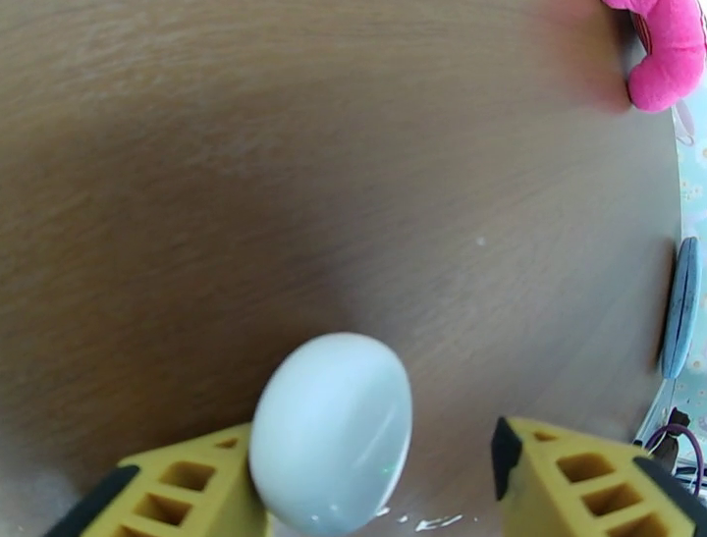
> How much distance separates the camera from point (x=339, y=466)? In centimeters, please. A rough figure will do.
About 7 cm
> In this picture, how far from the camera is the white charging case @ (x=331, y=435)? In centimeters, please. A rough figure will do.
About 7 cm
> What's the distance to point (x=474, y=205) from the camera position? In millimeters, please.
About 132 mm
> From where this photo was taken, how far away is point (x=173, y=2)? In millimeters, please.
About 71 mm
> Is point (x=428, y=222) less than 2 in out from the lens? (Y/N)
N
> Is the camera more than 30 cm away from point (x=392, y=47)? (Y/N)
N
